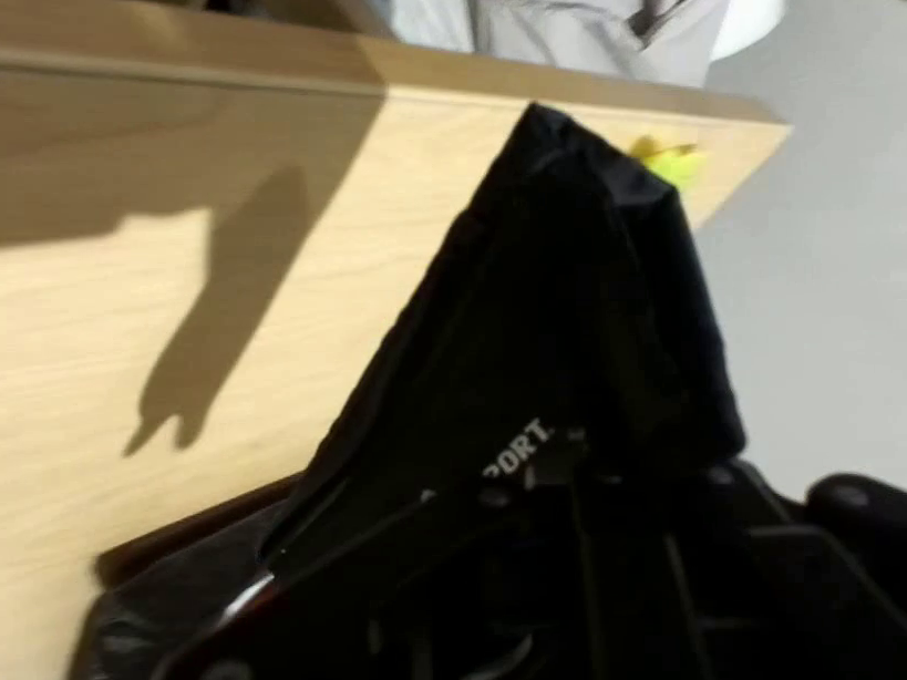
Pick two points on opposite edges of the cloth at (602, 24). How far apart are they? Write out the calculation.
True span ≈ 30.8 cm
Opposite edges: (474, 24), (721, 24)
Span in pixels = 721 - 474 = 247 px
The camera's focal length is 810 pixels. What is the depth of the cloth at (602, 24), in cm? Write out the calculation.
Depth = focal length · true span / span in pixels = 810 · 30.8 / 247 = 101.0 cm
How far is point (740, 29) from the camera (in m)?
1.082
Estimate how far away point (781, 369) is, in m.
1.541
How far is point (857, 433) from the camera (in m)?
1.488
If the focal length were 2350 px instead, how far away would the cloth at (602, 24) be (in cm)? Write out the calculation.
Depth = focal length · true span / span in pixels = 2350 · 30.8 / 247 = 293.0 cm
